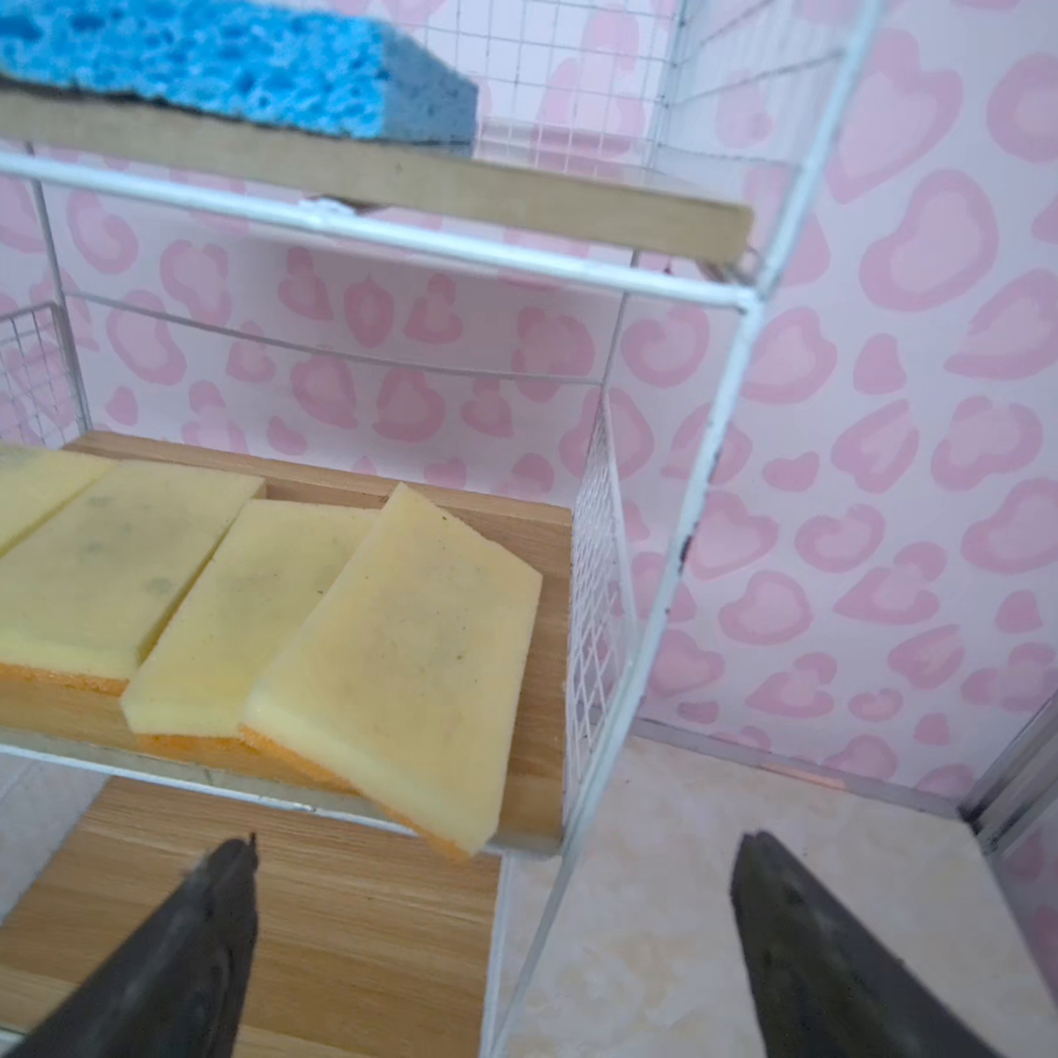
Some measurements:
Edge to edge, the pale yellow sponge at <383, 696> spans 6.9cm.
